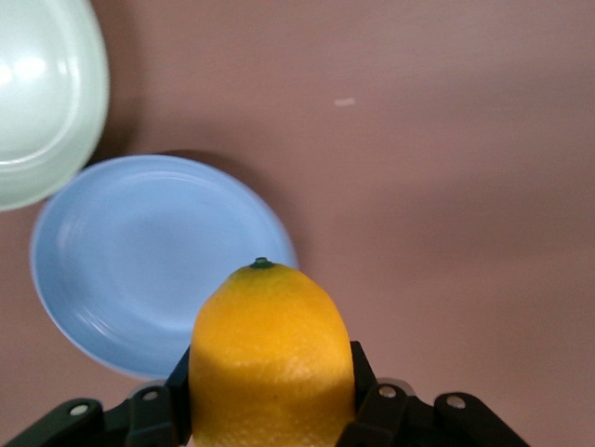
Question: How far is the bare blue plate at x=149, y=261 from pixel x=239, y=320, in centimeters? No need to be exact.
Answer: ~18 cm

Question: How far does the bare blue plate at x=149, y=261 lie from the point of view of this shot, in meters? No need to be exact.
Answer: ~0.28 m

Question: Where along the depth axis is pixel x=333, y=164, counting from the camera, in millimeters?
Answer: ~263 mm

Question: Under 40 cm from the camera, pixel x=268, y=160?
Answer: Yes

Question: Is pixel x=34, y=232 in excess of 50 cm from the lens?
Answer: No

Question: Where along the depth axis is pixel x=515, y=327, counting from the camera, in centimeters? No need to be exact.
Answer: ~32 cm

